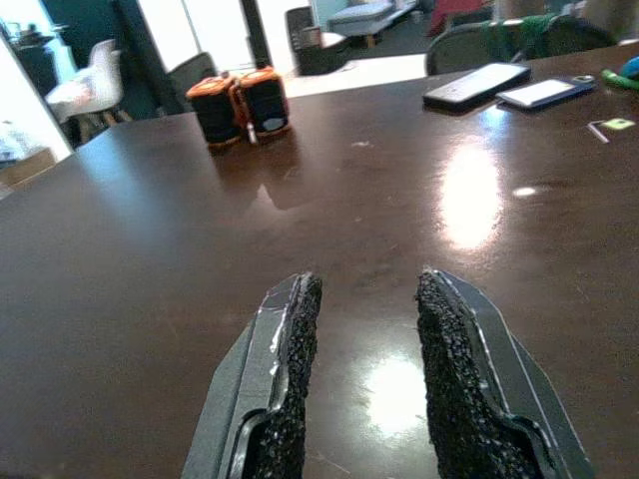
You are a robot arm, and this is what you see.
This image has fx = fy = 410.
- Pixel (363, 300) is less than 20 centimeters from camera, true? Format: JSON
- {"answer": false}
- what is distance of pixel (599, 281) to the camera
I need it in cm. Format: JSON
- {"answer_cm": 25.1}
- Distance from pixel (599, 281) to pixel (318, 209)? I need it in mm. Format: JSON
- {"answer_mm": 234}
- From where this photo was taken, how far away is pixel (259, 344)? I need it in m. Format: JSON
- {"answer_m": 0.081}
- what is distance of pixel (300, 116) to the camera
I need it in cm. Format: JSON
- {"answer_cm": 63.7}
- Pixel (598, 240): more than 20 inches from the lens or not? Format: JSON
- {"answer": false}
